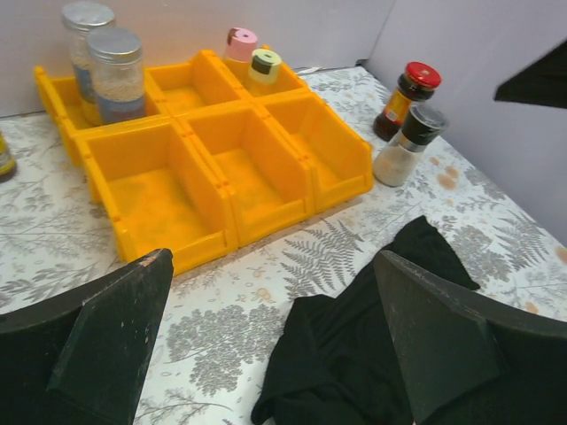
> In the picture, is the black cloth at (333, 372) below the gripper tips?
yes
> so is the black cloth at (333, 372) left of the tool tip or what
no
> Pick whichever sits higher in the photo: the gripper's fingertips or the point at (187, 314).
the gripper's fingertips
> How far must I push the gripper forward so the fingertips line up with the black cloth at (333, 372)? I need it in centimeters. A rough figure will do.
2 centimeters
